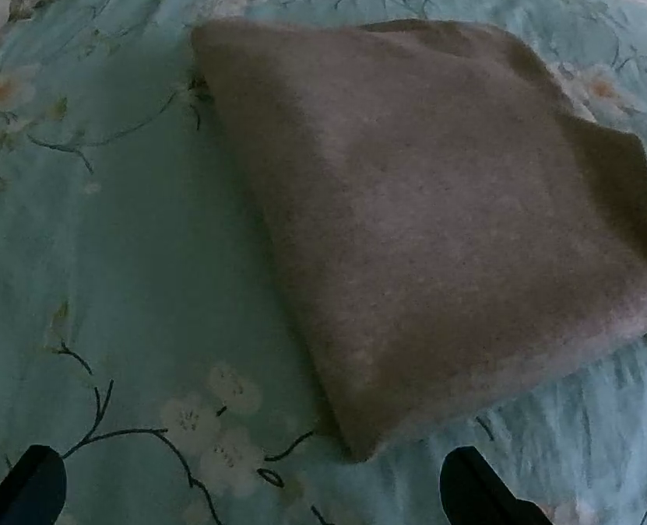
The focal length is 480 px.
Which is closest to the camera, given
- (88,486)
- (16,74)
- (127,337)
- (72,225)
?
(88,486)

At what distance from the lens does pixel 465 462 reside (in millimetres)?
95

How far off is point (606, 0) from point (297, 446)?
742mm

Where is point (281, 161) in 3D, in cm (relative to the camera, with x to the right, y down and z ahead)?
(-2.0, -5.0, 23.4)

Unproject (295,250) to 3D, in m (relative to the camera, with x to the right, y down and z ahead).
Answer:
(-0.012, -0.005, 0.206)

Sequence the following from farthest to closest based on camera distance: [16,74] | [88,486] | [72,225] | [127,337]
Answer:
[16,74]
[72,225]
[127,337]
[88,486]

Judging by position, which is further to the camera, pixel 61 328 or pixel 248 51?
pixel 248 51

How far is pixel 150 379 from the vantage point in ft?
0.635

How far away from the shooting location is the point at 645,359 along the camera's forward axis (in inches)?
8.28

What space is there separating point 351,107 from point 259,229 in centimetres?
8.5

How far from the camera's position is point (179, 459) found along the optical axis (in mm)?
172

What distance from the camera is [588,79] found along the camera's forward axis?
0.413 metres

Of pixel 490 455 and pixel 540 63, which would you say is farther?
pixel 540 63

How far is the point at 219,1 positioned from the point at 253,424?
441 millimetres

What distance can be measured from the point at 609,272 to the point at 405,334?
0.119 meters

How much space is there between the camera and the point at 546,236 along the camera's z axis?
0.220 metres

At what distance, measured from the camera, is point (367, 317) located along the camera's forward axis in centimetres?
18.4

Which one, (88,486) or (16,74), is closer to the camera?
(88,486)

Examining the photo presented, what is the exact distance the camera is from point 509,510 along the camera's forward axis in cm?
7.8

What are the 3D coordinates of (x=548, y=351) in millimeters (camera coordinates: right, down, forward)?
(92, 34, 177)

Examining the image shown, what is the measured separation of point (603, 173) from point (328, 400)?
0.199 meters

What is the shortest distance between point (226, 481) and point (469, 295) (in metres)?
0.123

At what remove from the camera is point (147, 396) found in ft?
0.619
